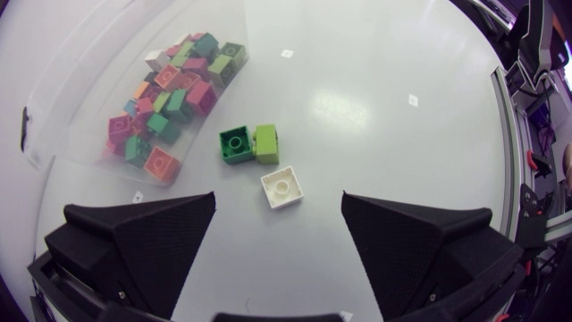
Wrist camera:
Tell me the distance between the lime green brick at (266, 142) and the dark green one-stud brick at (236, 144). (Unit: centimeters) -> The distance is about 4.3 centimeters.
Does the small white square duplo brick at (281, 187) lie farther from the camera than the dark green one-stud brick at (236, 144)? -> no
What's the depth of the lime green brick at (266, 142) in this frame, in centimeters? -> Depth: 19.3 centimeters.
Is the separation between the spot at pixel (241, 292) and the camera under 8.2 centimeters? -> no
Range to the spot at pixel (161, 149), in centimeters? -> Maybe 17.6 centimeters.
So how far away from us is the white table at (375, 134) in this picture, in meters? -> Approximately 0.219 meters.
